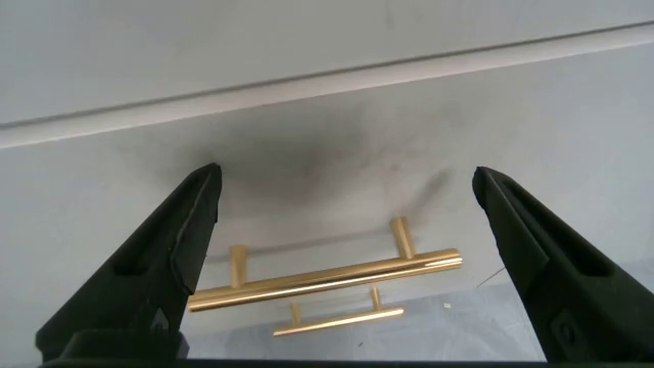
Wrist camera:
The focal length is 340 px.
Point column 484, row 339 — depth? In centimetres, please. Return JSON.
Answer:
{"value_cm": 54.7}
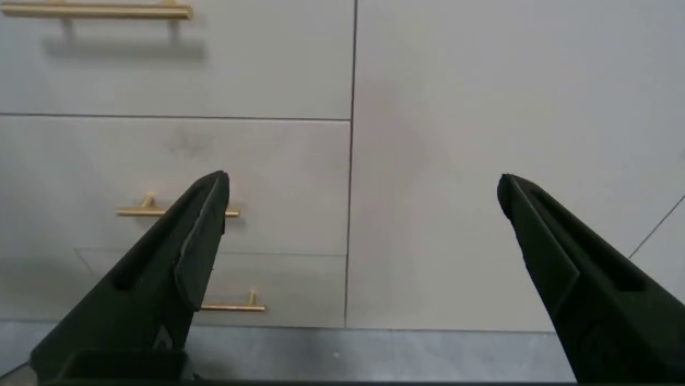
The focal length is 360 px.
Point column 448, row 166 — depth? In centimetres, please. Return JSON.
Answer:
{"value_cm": 42.1}
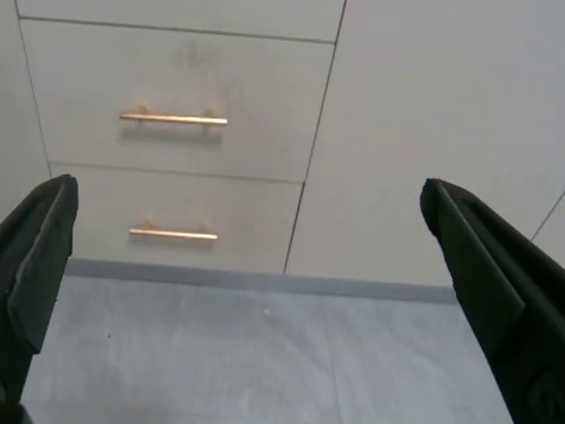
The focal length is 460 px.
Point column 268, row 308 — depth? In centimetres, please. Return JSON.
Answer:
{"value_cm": 90.1}
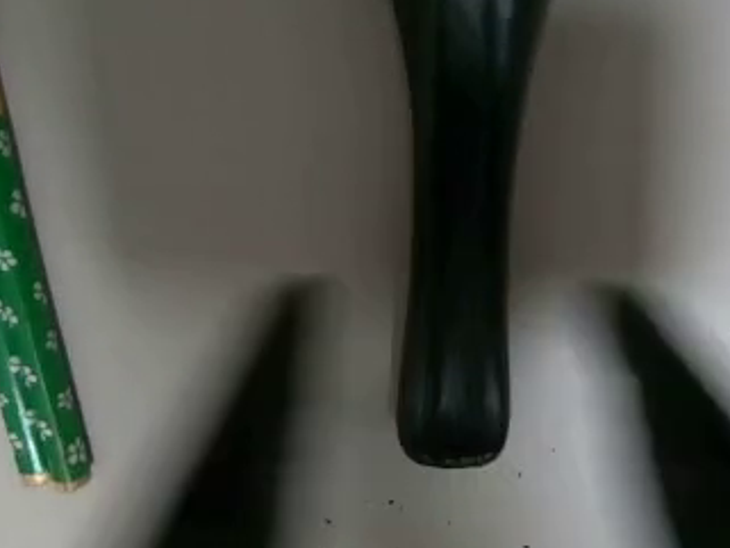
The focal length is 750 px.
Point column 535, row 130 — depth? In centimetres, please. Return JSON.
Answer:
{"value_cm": 13.8}
